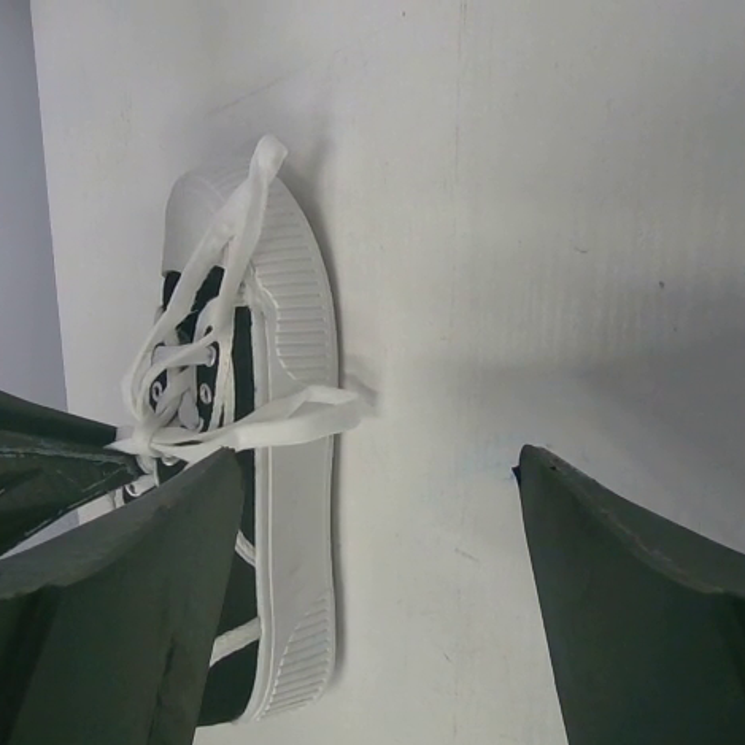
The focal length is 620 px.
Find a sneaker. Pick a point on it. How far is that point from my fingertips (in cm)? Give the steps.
Where the fingertips would meet: at (380, 462), depth ≈ 14.9 cm
Sneaker: at (234, 369), depth ≈ 23.4 cm
Ahead = object depth − fingertip depth = 23.4 − 14.9 = 8.5 cm
Right of the fingertips ≈ -5.6 cm
Down from the fingertips ≈ -2.5 cm
Total distance = √(ahead² + right² + down²) = √(8.5² + (-5.6)² + (-2.5)²) = 10.5 cm
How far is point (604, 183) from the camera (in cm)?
15.3
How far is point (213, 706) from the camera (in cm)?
24.8
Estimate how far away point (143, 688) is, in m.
0.089
